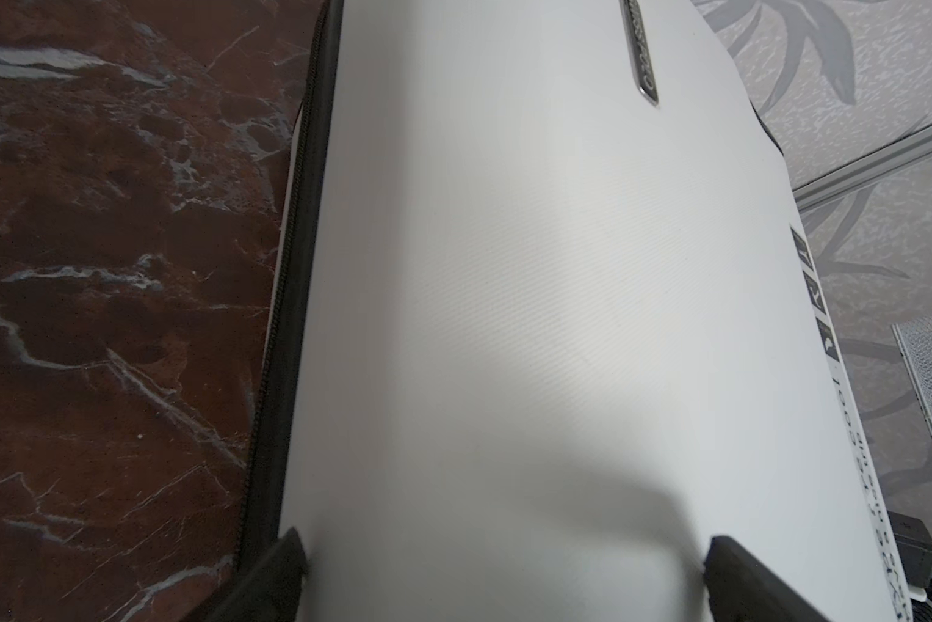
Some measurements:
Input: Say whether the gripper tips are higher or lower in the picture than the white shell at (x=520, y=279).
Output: The gripper tips are lower in the picture.
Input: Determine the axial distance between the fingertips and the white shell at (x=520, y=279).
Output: Moving straight along its axis, the tool tip reaches the level of the white shell at (x=520, y=279) after 28 mm.
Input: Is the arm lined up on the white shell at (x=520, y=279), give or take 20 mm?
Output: nope
